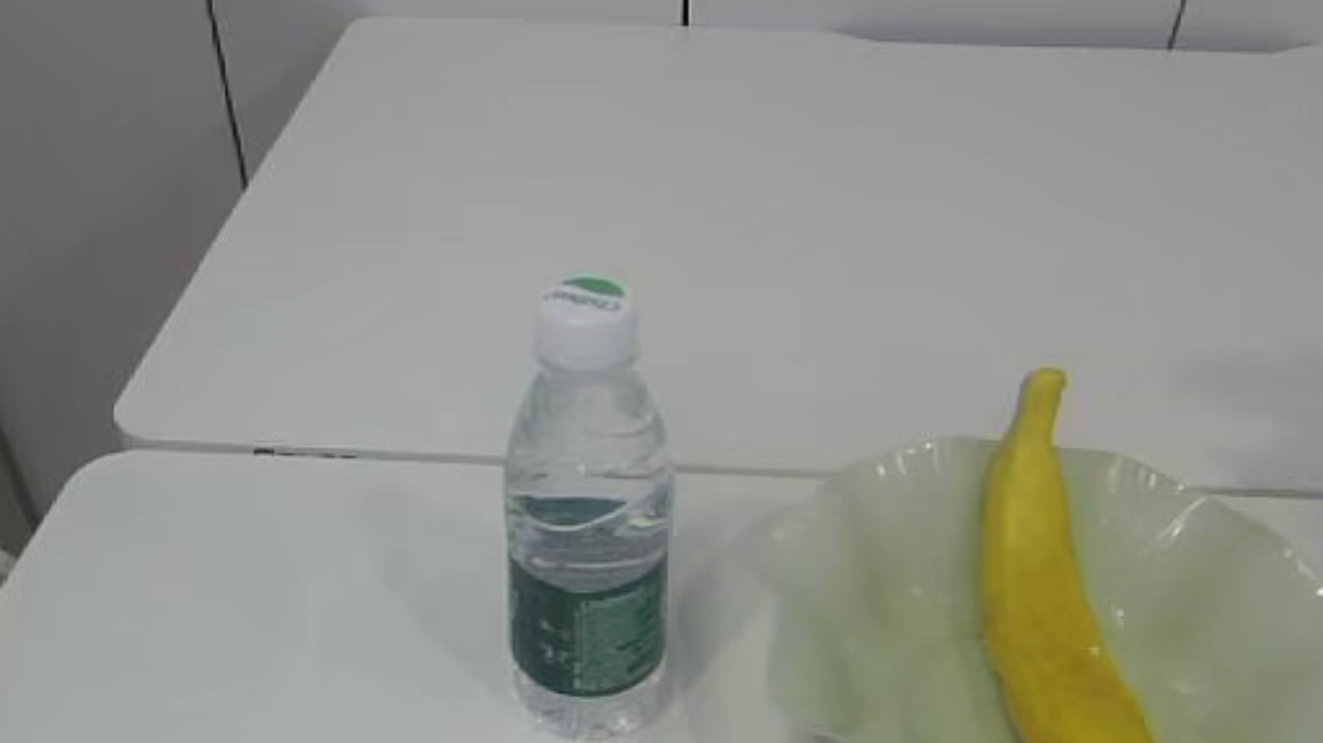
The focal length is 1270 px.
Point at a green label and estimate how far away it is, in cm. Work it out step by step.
Location: (591, 645)
Edges: (511, 629), (664, 629)
Apparent size = 664 − 511 = 153 px
Real size ≈ 5.4 cm
Distance = focal length × real size / apparent size = 1270 × 5.4 / 153 = 44.8 cm
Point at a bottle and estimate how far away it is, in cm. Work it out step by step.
Location: (591, 480)
Edges: (506, 507), (671, 507)
Apparent size = 671 − 506 = 165 px
Real size ≈ 5.5 cm
Distance = focal length × real size / apparent size = 1270 × 5.5 / 165 = 42.3 cm
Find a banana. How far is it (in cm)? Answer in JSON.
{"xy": [1075, 713], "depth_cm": 44.1}
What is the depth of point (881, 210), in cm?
82.2
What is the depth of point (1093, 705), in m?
0.44
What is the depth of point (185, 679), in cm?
50.2
